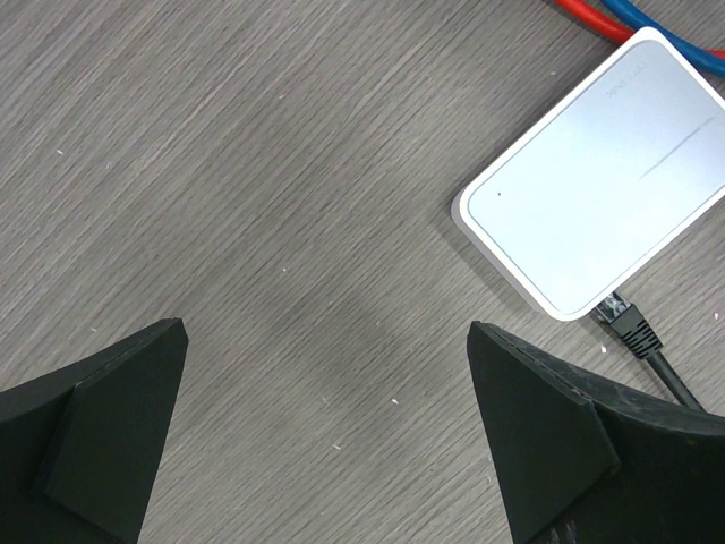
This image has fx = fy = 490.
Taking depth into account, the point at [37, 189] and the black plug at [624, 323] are 27 cm apart.
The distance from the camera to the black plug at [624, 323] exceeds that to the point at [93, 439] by 11 cm.
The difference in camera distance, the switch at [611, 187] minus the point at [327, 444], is -3 cm.
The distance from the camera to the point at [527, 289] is 20 cm.
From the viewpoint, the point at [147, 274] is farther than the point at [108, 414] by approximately 13 cm.
